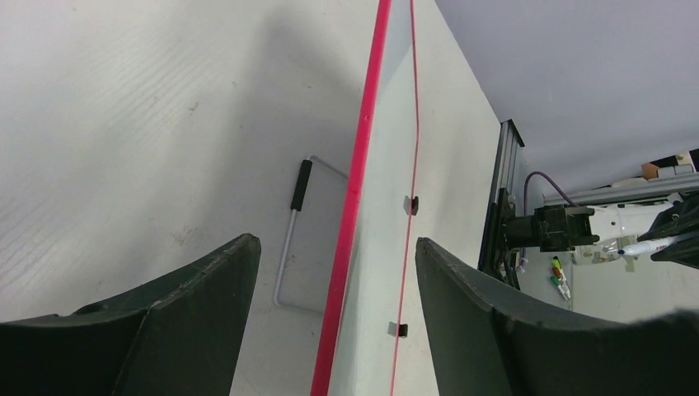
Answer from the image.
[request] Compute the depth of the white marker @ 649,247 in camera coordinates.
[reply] approximately 287 mm
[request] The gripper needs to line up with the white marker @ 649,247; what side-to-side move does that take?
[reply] right: 250 mm
